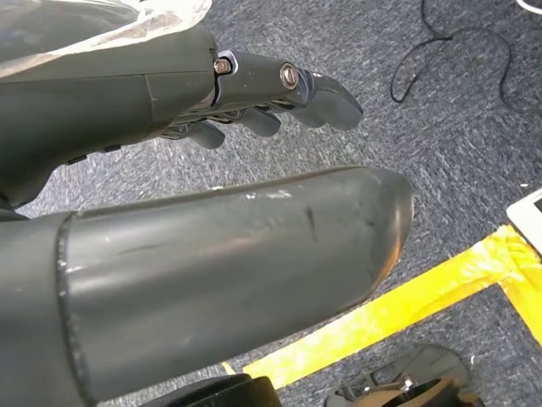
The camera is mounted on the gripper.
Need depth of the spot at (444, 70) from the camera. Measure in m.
The spot at (444, 70) sits about 0.648 metres away.
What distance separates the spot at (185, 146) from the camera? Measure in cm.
I'd estimate 87.8 centimetres.
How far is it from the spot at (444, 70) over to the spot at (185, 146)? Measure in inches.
My estimate is 22.5 inches.
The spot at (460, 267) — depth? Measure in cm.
Approximately 56.2 centimetres.
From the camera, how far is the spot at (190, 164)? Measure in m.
The camera is 0.855 metres from the spot at (190, 164).
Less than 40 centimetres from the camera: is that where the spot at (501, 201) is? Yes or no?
no
